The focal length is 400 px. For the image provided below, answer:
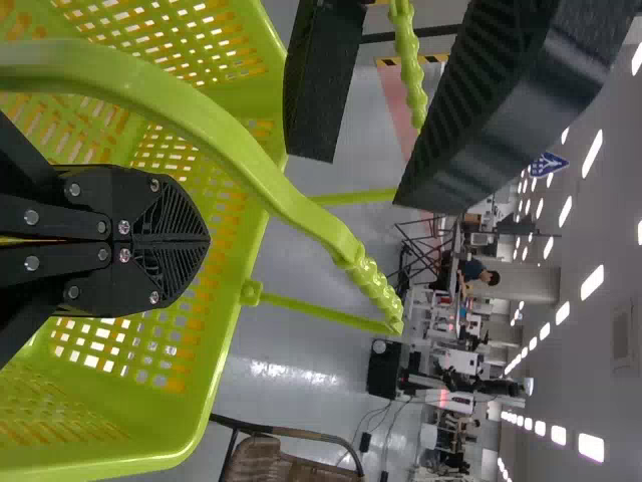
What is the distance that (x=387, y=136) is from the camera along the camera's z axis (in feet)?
14.26

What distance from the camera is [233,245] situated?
1.127 feet

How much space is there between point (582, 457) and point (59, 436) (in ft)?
23.31

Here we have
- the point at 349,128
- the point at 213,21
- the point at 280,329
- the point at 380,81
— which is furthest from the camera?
the point at 380,81

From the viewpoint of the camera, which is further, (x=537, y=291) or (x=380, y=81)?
(x=537, y=291)

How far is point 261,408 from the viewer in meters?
2.20

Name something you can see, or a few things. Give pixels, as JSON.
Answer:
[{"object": "handle", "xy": [231, 151]}]

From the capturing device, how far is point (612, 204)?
5.48m

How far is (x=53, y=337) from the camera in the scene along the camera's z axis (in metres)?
0.35

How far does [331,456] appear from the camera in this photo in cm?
335.6

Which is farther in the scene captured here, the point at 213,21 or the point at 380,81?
the point at 380,81

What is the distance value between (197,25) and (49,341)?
0.31 meters

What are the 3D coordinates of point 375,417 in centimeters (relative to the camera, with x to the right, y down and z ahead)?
(60.1, 214.2, 471.4)

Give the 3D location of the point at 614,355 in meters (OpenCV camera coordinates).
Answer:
(3.604, 1.467, 4.883)

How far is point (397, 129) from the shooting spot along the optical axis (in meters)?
4.66

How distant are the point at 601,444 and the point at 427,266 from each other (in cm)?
310.5

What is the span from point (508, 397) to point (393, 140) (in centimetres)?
297.4

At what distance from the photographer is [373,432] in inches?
184.83
